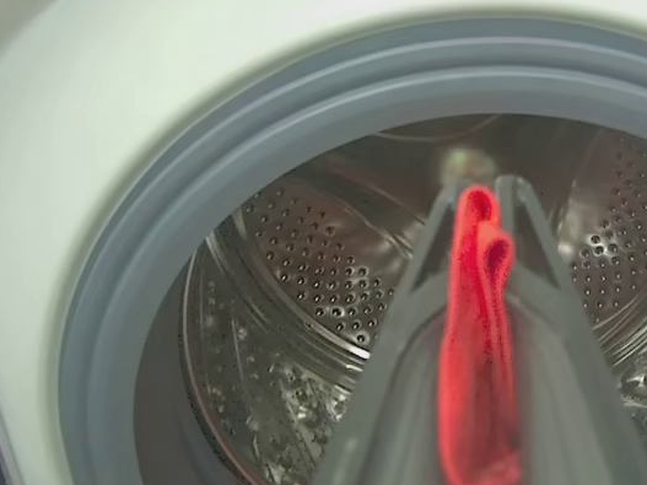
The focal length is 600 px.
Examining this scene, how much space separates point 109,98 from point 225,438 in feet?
0.758

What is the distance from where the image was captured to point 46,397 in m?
0.279

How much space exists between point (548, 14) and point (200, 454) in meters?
0.290

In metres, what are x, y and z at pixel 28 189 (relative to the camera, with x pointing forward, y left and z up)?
(0.243, 0.099, 0.020)

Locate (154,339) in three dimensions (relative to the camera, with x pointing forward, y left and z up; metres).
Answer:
(0.295, 0.069, -0.040)

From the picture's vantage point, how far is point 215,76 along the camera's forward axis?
0.212 metres

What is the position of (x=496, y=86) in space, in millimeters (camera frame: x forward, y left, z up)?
(188, -55, 50)

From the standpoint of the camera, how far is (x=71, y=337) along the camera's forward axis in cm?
26.2

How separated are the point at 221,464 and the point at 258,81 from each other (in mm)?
243

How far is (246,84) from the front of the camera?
21.1 cm

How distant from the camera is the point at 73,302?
25.8 centimetres

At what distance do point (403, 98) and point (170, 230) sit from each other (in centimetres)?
9.6

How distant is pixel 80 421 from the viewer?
0.915 feet

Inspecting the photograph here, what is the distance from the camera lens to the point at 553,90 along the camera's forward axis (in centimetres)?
18.4

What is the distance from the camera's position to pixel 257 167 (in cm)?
21.9

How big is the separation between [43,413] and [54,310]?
0.155 feet

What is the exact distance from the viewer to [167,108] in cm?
22.0
